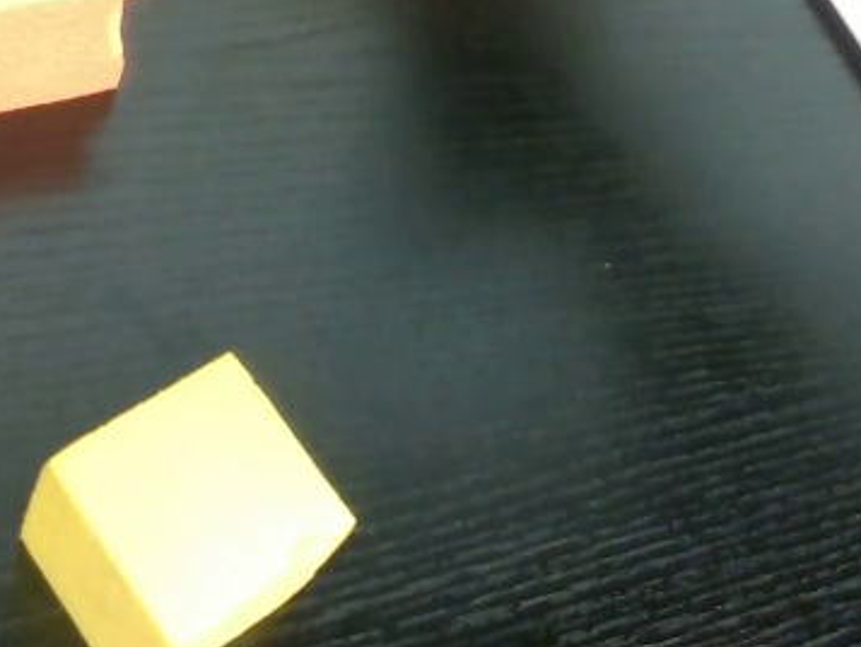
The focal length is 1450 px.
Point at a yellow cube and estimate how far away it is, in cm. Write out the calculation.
Position in the image: (177, 522)
Edge pixels: (64, 604), (296, 439)
Size in the image = sqrt((296 - 64)^2 + (604 - 439)^2) = 285 px
Real size ≈ 4.8 cm
Distance = focal length * real size / size in the image = 1450 * 4.8 / 285 = 24.4 cm
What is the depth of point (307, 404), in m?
0.291
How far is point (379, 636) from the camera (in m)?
0.269
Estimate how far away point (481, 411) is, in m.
0.303
